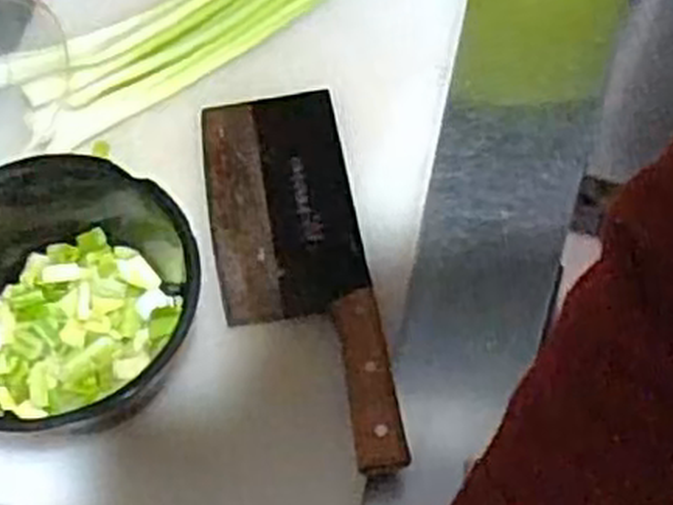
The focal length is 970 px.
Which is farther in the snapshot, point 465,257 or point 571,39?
point 571,39

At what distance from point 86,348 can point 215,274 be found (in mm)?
96

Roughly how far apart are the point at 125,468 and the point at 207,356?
8.4cm

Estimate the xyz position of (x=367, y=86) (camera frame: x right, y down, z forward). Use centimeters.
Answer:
(2.3, -12.5, 73.2)

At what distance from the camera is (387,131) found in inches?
28.45

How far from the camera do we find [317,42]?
0.748 m

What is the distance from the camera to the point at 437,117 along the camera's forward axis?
0.721 meters

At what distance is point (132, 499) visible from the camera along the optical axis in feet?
1.890

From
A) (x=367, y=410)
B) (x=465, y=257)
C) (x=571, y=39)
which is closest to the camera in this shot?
(x=367, y=410)

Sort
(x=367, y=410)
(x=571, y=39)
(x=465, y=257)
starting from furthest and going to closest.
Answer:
(x=571, y=39) → (x=465, y=257) → (x=367, y=410)

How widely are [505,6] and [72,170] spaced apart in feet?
1.255

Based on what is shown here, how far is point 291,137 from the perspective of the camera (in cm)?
69.2

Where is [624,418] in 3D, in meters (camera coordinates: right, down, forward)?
(0.110, 0.064, 0.372)

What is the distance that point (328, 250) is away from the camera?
633mm

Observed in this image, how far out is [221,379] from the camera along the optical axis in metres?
0.599

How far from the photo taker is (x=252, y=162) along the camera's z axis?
26.73 inches

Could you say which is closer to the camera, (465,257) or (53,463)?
(53,463)

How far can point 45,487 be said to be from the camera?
57.6 cm

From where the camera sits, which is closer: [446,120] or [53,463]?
[53,463]

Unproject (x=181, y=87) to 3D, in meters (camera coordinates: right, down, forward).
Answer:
(-0.115, -0.122, 0.717)

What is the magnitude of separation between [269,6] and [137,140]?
0.518 feet

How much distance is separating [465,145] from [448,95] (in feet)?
0.138

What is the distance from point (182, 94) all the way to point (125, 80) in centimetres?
4.3
